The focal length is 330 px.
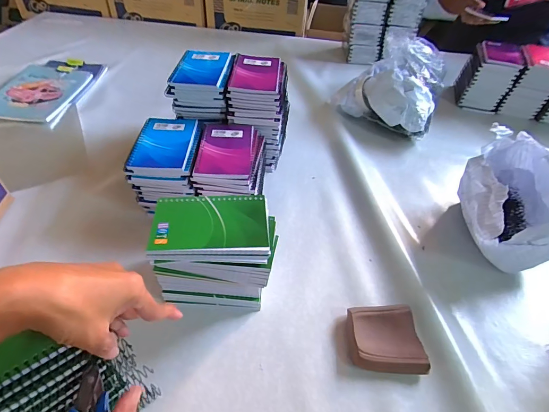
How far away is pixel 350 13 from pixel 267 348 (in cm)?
98.1

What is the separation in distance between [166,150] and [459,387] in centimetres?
50.2

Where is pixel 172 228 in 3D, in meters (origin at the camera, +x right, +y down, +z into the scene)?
(-0.114, 0.025, 0.374)

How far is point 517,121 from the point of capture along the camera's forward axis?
889 mm

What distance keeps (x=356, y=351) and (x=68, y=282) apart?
32.8 centimetres

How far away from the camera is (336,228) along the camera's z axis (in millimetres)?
574

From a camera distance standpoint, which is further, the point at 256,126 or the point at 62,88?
the point at 62,88

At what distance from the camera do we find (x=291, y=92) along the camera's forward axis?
34.55 inches

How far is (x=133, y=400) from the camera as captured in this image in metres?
0.267

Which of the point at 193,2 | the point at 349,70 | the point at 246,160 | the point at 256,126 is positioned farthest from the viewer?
the point at 193,2

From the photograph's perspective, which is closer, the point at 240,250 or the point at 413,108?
the point at 240,250

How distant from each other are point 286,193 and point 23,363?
1.497 ft

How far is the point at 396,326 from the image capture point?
0.437m

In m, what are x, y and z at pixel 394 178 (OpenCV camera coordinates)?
(0.246, -0.057, 0.685)

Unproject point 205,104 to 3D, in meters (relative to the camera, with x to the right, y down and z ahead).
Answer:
(-0.121, -0.177, 0.583)

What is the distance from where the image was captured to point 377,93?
0.742 meters

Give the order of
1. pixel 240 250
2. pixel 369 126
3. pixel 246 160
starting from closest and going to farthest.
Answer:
pixel 240 250 < pixel 246 160 < pixel 369 126

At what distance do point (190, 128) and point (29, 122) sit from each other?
431 mm

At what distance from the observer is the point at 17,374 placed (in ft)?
0.831

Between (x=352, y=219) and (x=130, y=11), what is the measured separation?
1170mm

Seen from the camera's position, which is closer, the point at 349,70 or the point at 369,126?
the point at 369,126

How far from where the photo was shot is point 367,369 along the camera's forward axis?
15.75 inches

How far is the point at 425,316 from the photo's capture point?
0.455 m
